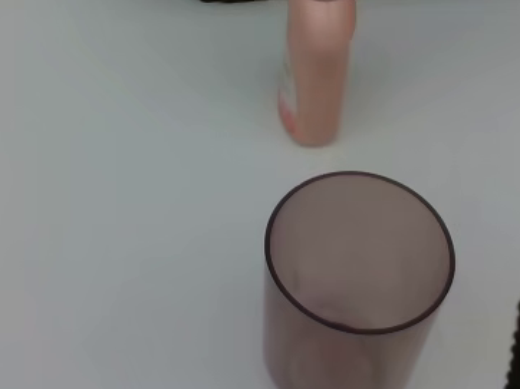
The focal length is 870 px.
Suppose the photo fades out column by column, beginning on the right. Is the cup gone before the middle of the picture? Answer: yes
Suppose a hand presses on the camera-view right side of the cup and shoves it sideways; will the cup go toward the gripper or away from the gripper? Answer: toward the gripper
